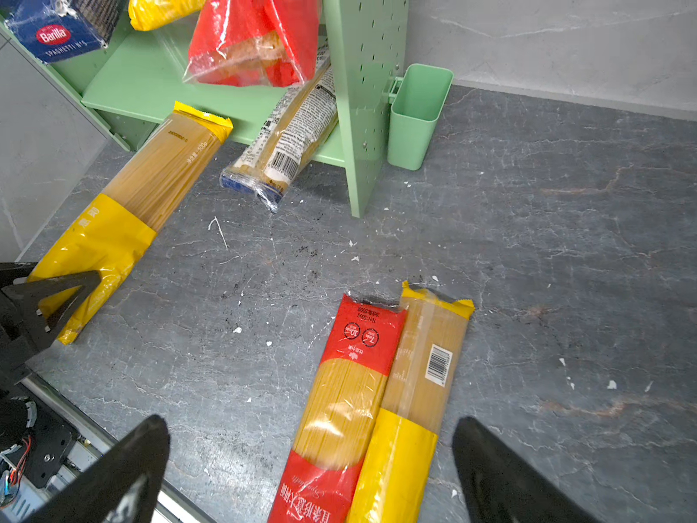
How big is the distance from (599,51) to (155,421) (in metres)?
0.660

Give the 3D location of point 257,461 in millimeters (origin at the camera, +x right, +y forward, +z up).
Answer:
(-113, 348, -229)

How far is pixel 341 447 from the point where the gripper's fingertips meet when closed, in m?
0.266

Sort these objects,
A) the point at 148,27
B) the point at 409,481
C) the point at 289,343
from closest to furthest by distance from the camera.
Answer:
1. the point at 148,27
2. the point at 409,481
3. the point at 289,343

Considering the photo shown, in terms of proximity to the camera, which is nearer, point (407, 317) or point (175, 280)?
point (407, 317)

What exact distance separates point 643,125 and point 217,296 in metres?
0.672

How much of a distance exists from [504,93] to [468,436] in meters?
0.575

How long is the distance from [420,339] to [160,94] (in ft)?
1.648

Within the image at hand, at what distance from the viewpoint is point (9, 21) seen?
19.6cm

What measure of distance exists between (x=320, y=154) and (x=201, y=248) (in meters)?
0.258

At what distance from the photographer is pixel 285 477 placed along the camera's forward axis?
12.52 inches

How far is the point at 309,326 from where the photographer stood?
0.404 meters

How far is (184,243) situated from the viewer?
1.535ft

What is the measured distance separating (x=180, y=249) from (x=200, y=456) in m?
0.290

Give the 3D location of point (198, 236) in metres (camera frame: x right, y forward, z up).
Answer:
(-0.257, 0.472, 0.040)

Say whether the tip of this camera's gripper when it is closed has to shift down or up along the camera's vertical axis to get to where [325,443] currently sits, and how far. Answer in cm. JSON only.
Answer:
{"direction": "down", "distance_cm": 13.8}

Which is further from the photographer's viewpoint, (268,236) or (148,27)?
(268,236)

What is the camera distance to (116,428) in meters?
0.369

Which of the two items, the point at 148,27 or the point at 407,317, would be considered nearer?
the point at 148,27

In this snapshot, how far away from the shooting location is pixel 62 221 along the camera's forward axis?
0.510 m

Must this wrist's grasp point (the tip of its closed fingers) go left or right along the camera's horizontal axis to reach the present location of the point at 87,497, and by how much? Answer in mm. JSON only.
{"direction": "left", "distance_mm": 43}

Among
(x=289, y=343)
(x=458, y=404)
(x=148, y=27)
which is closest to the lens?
(x=148, y=27)

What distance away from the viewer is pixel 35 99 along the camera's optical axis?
0.502 metres

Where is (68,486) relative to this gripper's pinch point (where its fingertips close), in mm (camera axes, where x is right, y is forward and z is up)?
(-51, -37, 5)

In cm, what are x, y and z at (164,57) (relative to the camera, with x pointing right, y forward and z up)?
(-30.7, 45.4, 31.6)

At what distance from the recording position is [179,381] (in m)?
0.387

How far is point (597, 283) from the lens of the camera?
40.2 cm
